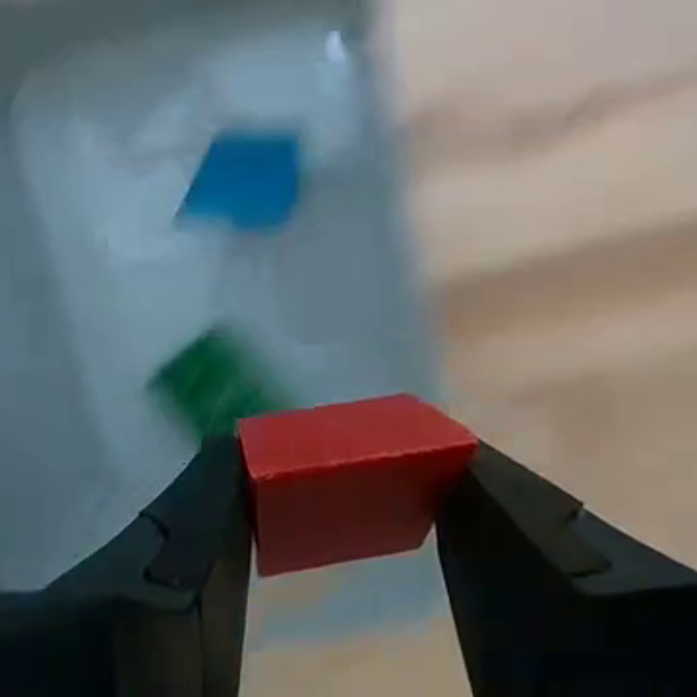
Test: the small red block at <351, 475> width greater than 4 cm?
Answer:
nope
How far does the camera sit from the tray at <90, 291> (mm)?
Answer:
The tray at <90, 291> sits 242 mm from the camera.
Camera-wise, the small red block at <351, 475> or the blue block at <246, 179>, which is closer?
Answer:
In the comparison between the small red block at <351, 475> and the blue block at <246, 179>, the closer to the camera is the small red block.
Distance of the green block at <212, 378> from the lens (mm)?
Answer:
Along the camera's viewing axis, the green block at <212, 378> is 240 mm out.
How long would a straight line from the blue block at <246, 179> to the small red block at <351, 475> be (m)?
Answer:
The real-world distance between the blue block at <246, 179> and the small red block at <351, 475> is approximately 0.159 m.
